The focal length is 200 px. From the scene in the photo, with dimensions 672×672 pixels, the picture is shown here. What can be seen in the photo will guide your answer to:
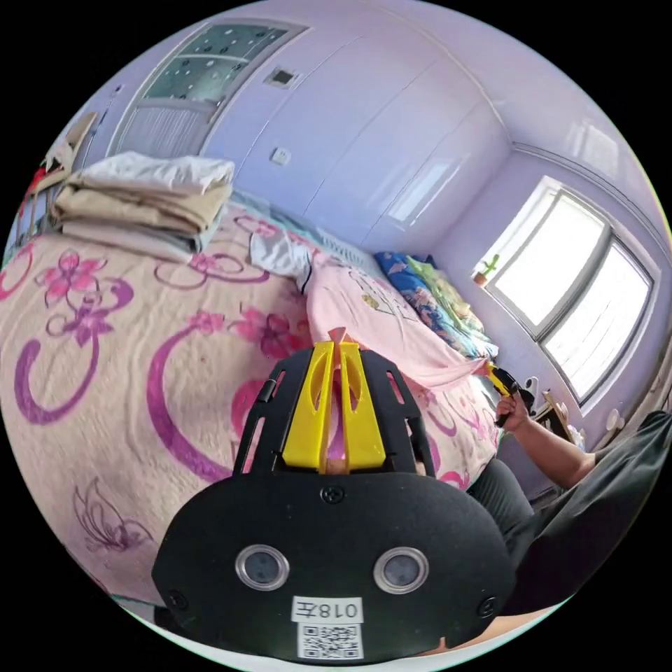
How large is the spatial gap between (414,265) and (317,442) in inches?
67.42

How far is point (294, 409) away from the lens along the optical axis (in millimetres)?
79

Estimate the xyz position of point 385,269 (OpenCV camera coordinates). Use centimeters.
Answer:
(39.5, -60.6, 157.3)

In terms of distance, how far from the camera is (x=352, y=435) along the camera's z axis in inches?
2.71

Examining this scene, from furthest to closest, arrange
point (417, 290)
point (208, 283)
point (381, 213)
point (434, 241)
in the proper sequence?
point (434, 241), point (381, 213), point (417, 290), point (208, 283)

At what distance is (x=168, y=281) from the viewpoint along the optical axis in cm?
25.0

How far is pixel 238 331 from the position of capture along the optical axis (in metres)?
0.280

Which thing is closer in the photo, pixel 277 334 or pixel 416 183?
pixel 277 334

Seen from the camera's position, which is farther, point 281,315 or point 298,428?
point 281,315

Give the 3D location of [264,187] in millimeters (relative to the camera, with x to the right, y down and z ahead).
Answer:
(-548, -1140, 1137)

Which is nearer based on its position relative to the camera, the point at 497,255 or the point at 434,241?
the point at 497,255

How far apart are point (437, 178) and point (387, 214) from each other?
2.167ft

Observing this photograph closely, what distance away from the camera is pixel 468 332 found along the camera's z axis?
109.1 centimetres

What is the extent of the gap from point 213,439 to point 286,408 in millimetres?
144

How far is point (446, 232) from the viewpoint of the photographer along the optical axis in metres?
1.794

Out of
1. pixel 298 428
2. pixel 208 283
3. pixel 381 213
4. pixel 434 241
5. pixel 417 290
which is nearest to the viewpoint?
pixel 298 428

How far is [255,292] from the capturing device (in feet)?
1.254

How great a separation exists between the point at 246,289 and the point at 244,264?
0.369 feet

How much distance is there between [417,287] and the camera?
50.45 inches

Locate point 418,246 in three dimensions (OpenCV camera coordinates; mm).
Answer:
(862, -1017, 1868)

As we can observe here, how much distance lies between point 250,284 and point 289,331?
0.144 metres

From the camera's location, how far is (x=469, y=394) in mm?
810

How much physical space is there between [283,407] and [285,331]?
29.5 centimetres
